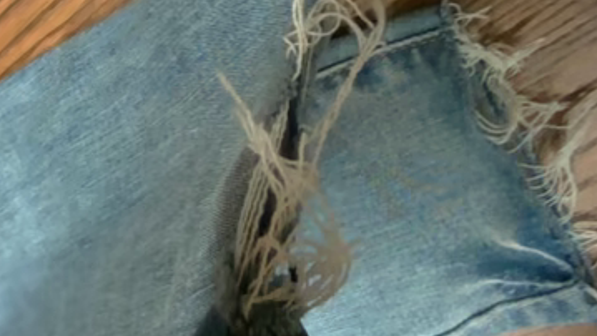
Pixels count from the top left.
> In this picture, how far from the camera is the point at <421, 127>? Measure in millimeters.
185
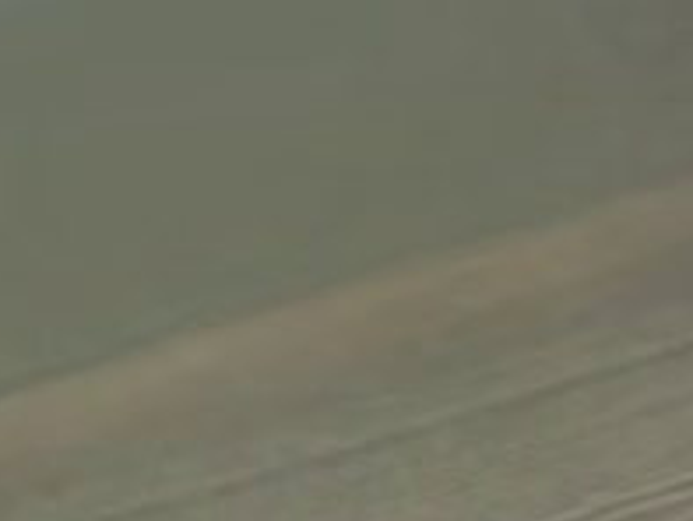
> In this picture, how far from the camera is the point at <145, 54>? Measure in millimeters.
570
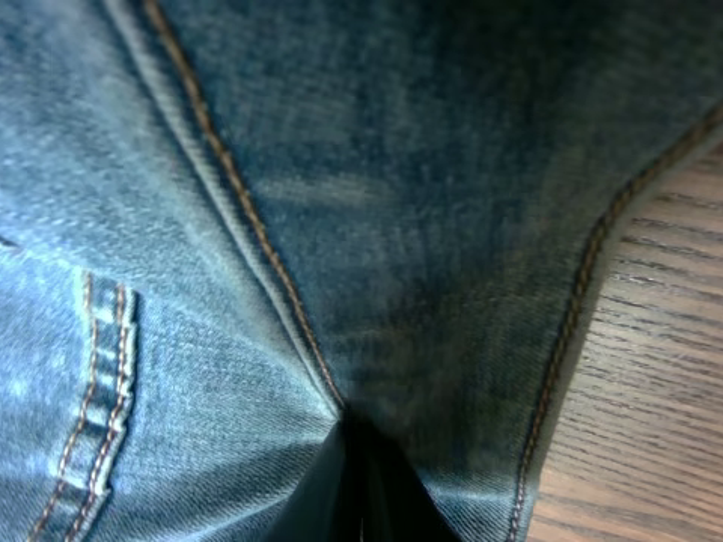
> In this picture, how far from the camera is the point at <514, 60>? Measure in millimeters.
67
